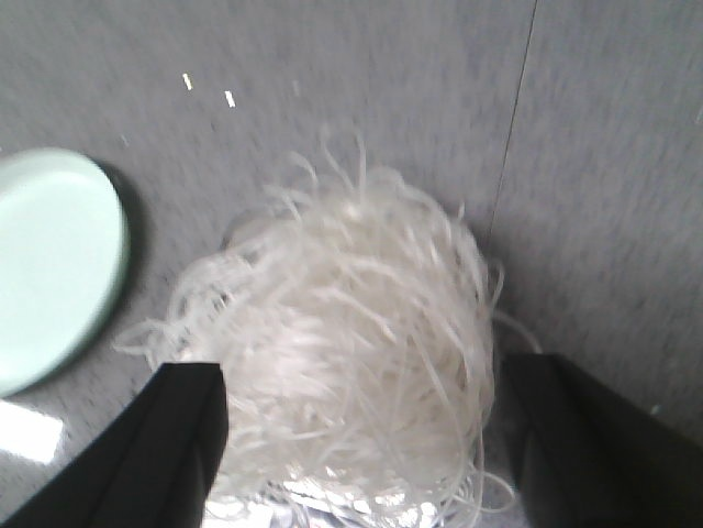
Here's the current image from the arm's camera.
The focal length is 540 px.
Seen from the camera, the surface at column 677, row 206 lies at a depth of 29 cm.
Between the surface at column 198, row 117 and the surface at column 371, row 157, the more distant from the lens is the surface at column 198, row 117.
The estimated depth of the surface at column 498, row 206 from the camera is 32 cm.
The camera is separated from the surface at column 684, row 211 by 29 cm.
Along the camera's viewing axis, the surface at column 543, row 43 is 35 cm out.
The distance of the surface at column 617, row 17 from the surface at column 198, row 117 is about 29 cm.
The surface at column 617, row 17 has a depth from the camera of 34 cm.
